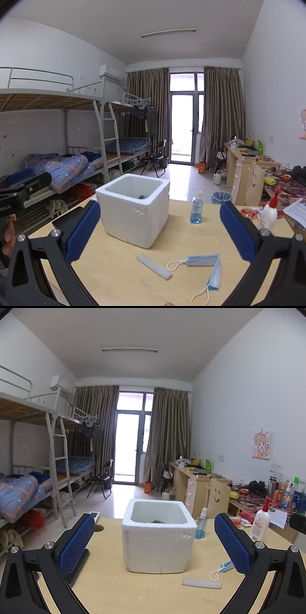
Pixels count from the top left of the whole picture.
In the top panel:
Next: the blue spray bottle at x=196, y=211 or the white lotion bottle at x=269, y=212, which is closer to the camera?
The white lotion bottle.
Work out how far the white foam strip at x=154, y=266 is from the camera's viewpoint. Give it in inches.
11 inches.
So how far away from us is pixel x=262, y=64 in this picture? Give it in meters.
1.55 meters.
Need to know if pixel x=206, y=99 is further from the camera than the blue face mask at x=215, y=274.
Yes.
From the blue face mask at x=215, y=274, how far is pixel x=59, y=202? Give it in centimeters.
187 centimeters.
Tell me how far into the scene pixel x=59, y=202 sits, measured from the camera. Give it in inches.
58 inches.
